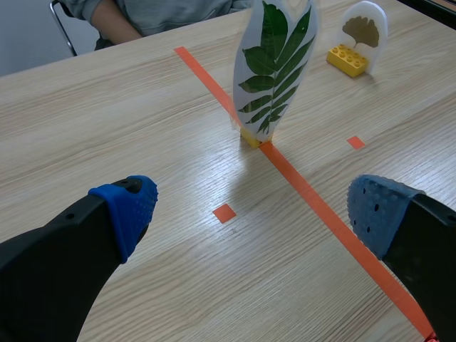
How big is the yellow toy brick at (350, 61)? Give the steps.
Real size: about 6.8 cm
Edges: (330, 49), (363, 70)
Apparent size = sqrt((363 - 330)^2 + (70 - 49)^2) = 39 px
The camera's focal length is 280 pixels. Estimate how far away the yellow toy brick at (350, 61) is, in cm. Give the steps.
Distance = focal length * real size / apparent size = 280 * 6.8 / 39 = 48.8 cm
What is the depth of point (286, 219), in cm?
32.4
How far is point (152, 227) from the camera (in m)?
0.312
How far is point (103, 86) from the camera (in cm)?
44.2
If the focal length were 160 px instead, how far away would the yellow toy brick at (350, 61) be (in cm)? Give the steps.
Distance = focal length * real size / apparent size = 160 * 6.8 / 39 = 27.9 cm
